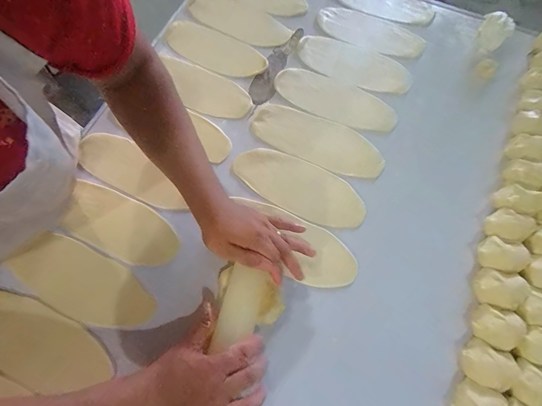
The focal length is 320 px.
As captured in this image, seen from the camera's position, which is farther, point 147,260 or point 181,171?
point 147,260

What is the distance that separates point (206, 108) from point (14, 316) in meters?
0.423

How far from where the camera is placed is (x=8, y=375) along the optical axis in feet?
1.347

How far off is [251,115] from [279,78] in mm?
96

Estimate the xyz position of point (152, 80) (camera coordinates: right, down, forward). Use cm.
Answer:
(-14.8, -15.4, 39.4)

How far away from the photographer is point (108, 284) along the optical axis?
1.486 feet

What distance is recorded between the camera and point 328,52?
613mm

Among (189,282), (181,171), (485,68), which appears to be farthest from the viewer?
(485,68)

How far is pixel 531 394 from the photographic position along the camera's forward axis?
393mm

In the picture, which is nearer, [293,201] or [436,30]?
[293,201]

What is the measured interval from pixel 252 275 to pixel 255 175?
163 mm

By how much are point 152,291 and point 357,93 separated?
1.589 ft

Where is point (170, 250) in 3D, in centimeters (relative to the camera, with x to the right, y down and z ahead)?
(-15.2, 7.2, 47.7)

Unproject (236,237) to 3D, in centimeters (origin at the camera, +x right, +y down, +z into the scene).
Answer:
(-4.3, 4.3, 39.9)

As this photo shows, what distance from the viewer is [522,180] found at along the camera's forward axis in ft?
1.615

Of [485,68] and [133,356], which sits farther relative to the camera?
[485,68]

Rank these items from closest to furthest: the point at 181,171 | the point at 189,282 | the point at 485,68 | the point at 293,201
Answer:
1. the point at 181,171
2. the point at 189,282
3. the point at 293,201
4. the point at 485,68

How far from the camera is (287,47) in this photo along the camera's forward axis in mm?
619

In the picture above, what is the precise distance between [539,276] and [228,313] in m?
0.436

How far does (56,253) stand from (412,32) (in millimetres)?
756

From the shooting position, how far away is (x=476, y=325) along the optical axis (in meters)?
0.425

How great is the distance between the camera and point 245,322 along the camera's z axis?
421 millimetres

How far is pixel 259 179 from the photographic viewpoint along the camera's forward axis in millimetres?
516
